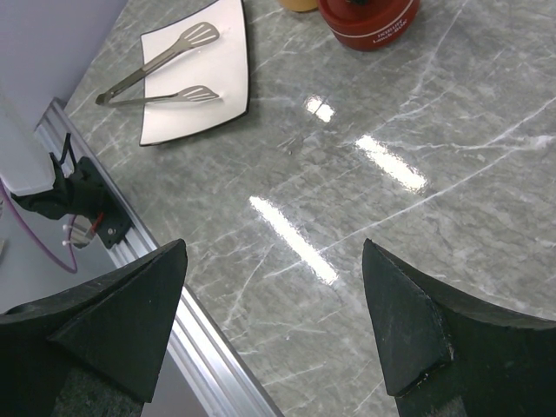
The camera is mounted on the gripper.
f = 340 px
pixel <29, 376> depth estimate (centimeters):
6.1
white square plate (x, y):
<187, 122>
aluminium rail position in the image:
<200, 348>
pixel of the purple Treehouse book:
purple Treehouse book not found
